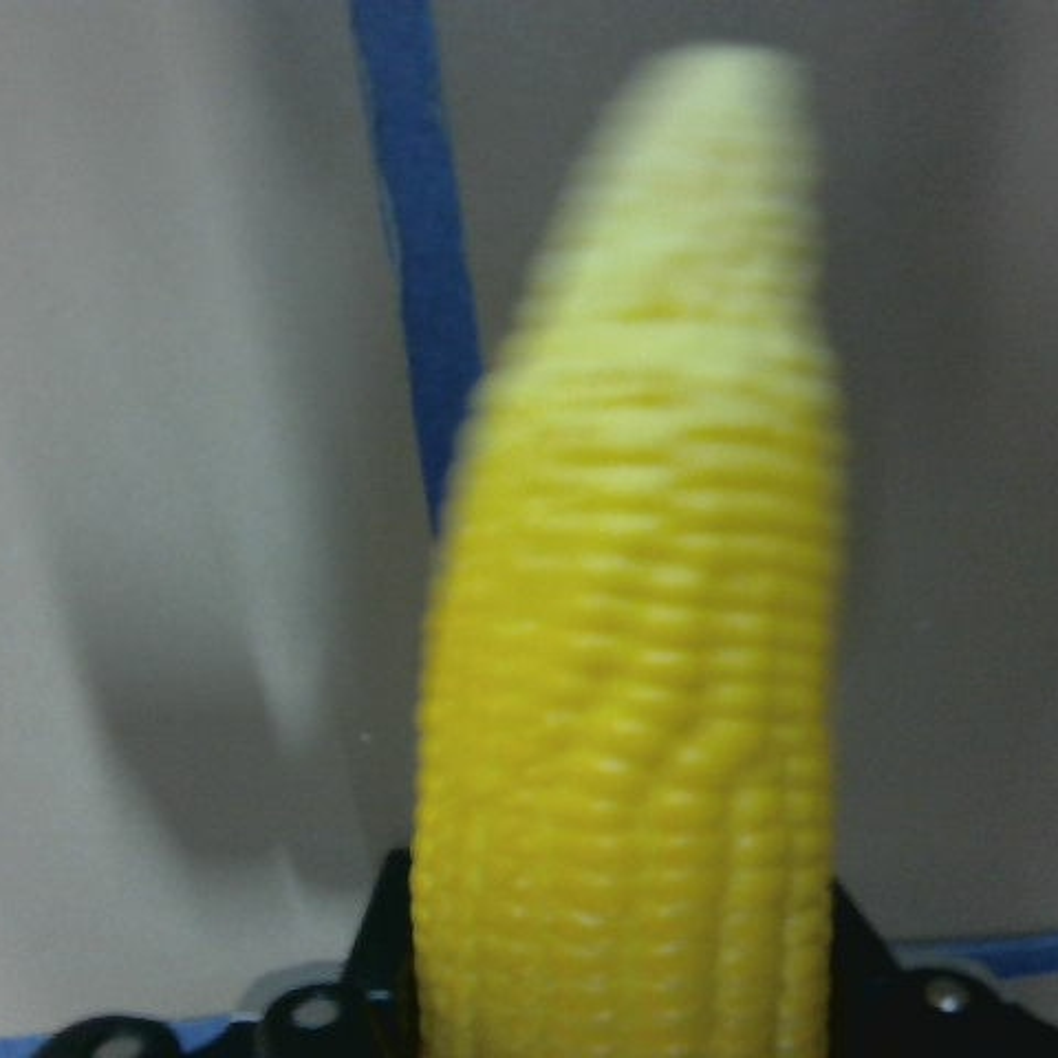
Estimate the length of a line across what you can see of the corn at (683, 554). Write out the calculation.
Actual size ≈ 4.7 cm
Endpoints: (443, 548), (838, 558)
Apparent size = √((838 - 443)² + (558 - 548)²) = 395 px
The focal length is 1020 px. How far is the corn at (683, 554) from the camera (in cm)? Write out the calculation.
Depth = focal length × actual size / apparent size = 1020 × 4.7 / 395 = 12.1 cm
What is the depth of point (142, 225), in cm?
13.4
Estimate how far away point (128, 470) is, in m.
0.141
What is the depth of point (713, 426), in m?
0.114
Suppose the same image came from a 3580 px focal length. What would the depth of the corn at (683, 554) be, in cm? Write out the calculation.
Depth = focal length × actual size / apparent size = 3580 × 4.7 / 395 = 42.6 cm
